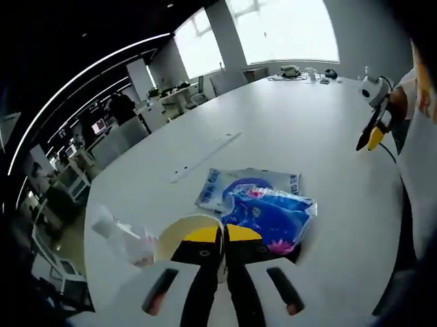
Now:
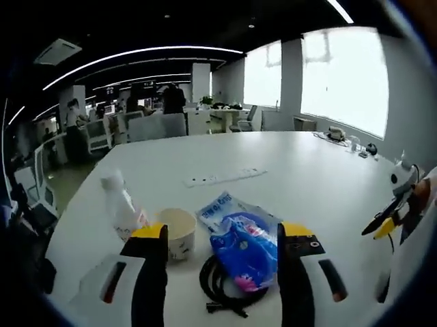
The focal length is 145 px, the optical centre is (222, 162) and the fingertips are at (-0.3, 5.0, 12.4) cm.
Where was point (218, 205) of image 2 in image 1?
[211, 185]
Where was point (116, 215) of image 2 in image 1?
[126, 250]
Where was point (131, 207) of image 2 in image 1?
[134, 235]
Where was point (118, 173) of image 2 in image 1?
[105, 211]
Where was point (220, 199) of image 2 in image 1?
[209, 178]
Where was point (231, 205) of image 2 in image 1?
[222, 179]
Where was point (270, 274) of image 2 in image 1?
[298, 227]
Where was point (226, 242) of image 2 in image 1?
[238, 217]
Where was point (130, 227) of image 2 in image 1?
[144, 254]
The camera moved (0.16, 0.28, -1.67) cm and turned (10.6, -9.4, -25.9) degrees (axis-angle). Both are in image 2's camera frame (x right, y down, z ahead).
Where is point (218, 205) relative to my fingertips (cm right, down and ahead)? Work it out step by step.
In image 1: (211, 185)
Lens distortion: small
Corrected for the turn = (211, 185) rotated by (-10.6, 9.4, 25.9) degrees = (219, 210)
Parallax in y = 210 - 205 = 5 px, too small to triangulate
Estimated depth: about 32.5 cm
Right of the camera: about -1.1 cm
Down from the camera: about 10.1 cm
From the fingertips = (right, down, depth) - fingertips = (-1.1, 10.1, 32.5) - (-0.3, 5.0, 12.4) = (-0.8, 5.1, 20.1) cm
Between the fingers? no
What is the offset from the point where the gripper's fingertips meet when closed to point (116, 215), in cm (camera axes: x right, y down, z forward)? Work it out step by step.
In image 1: (126, 250)
Lens distortion: too large to triangulate
Estimated depth: about 13.8 cm
Right of the camera: about -13.6 cm
Down from the camera: about 6.9 cm
From the fingertips = (right, down, depth) - fingertips = (-13.6, 6.9, 13.8) - (-0.3, 5.0, 12.4) = (-13.3, 1.9, 1.4) cm
Between the fingers? no
